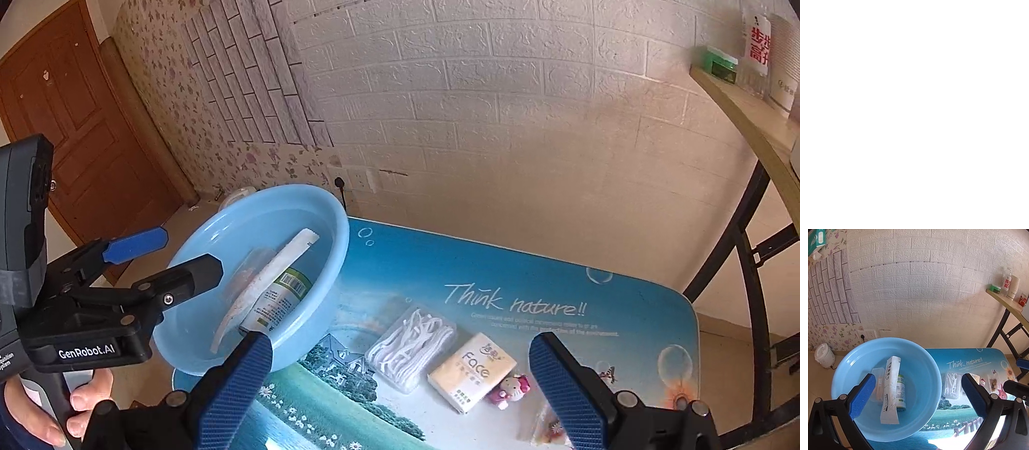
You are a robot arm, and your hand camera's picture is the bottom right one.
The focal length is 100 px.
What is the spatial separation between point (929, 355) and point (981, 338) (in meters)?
0.776

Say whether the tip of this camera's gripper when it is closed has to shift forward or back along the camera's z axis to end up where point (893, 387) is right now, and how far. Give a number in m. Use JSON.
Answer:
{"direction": "forward", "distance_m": 0.075}

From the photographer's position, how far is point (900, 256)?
42.1 cm

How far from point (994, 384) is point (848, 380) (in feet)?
1.482

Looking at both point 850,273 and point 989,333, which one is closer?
point 850,273

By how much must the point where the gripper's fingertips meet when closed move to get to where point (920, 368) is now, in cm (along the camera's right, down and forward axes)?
(0.6, 3.4, 12.7)

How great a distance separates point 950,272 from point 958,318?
0.325 metres

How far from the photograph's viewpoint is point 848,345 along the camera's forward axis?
2.939 ft

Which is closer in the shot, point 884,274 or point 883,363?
point 883,363

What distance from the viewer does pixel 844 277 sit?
0.462 meters

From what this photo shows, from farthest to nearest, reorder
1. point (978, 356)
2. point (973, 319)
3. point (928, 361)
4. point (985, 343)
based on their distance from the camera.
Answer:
point (985, 343), point (973, 319), point (978, 356), point (928, 361)

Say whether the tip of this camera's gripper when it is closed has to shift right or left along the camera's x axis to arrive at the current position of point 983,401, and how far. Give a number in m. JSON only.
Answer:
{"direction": "right", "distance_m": 0.049}

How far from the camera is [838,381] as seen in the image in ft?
0.596

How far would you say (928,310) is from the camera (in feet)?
2.147

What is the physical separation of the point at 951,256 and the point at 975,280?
202mm

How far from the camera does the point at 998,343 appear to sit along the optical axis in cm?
68.5

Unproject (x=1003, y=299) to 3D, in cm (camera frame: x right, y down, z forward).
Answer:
(46.2, -22.5, 40.0)

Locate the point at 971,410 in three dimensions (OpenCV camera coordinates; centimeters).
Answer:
(14.9, 19.3, 21.2)

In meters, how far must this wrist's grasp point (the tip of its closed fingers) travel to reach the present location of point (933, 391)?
0.082

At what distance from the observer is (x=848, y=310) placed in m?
0.636

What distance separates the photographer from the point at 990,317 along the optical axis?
65.7cm

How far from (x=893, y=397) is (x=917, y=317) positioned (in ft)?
1.890

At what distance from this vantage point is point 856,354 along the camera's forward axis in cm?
25.0

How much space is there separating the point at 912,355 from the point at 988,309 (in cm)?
67.8

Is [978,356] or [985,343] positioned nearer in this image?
[978,356]

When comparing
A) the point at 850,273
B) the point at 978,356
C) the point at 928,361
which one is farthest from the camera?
the point at 850,273

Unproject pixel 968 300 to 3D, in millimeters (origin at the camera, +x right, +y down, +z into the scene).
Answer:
(322, -255, 590)
